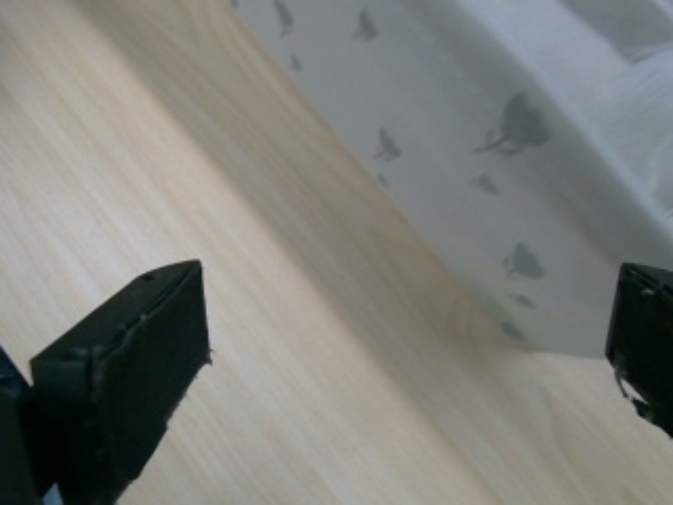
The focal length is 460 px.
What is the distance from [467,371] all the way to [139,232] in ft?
0.817

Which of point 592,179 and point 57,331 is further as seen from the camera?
point 57,331

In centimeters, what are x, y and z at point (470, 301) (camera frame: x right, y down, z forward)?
(9.4, 3.5, 31.5)

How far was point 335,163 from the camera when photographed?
1.101 ft

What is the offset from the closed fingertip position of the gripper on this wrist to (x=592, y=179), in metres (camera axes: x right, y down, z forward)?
(0.062, -0.031, 0.022)

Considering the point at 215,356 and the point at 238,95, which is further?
the point at 238,95

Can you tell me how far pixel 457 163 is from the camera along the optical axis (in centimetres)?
19.6

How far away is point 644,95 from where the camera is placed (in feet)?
1.102

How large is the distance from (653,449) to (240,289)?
0.994 feet

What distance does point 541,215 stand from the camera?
168 mm

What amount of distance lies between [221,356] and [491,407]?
0.610 ft

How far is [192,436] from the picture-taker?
30.5cm

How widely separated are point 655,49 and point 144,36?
0.397 m

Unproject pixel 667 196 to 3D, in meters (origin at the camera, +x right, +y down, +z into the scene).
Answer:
(0.246, -0.041, 0.323)

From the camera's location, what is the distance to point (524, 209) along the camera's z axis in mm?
175

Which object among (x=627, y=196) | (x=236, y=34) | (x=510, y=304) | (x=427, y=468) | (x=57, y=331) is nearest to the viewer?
(x=627, y=196)

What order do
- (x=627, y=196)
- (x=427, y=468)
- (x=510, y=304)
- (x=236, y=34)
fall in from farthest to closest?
(x=236, y=34), (x=427, y=468), (x=510, y=304), (x=627, y=196)

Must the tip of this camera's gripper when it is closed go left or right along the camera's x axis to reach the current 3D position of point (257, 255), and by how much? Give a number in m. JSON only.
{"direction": "left", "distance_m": 0.071}

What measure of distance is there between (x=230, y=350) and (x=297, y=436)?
7.3cm

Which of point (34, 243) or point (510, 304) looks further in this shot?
point (34, 243)

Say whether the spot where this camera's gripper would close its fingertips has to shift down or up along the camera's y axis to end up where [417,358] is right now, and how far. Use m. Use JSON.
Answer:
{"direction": "down", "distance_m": 0.064}

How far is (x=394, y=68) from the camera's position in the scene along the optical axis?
19.3 centimetres

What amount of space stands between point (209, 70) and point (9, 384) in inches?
11.06

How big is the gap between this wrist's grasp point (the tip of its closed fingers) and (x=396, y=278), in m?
0.210

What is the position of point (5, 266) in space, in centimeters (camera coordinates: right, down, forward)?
(-22.9, 1.0, 32.8)

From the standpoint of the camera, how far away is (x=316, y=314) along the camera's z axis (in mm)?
317

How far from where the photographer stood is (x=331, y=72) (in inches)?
10.21
